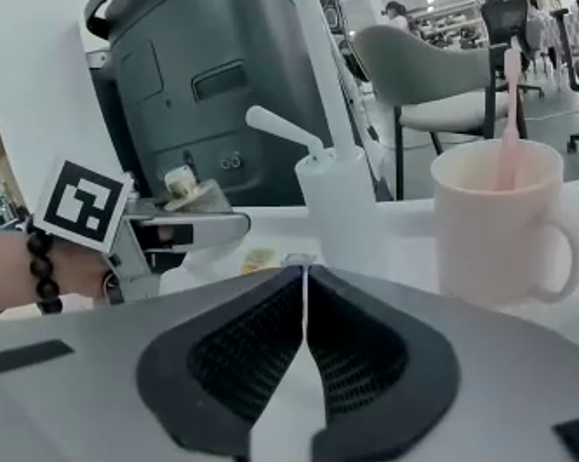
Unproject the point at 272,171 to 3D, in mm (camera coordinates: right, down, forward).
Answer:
(-35, -114, 500)

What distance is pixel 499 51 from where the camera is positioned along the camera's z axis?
0.471m

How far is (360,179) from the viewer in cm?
17.7

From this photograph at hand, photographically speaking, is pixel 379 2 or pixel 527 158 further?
pixel 379 2

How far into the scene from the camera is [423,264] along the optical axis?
0.227 m

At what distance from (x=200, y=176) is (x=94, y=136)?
0.985ft

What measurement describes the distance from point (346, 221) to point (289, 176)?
1.080 feet

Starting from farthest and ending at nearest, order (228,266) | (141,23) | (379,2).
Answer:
(379,2) > (141,23) > (228,266)

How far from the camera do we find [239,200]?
55.8cm

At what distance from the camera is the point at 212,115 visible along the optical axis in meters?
0.465

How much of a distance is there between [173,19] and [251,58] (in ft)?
0.633

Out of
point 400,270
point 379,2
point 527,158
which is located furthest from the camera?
point 379,2

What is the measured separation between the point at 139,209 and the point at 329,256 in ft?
0.585

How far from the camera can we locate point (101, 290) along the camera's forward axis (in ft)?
0.767

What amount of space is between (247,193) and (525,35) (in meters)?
2.915

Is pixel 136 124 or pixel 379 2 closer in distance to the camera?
pixel 136 124

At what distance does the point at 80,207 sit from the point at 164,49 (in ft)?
1.415

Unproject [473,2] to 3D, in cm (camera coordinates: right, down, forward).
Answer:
(359.5, -408.2, 302.2)

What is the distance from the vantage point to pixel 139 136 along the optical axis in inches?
23.17

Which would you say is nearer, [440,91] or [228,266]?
[228,266]

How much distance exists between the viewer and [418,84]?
0.610m

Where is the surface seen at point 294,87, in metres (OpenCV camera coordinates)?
(0.007, -0.262, 0.435)

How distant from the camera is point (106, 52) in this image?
697 mm
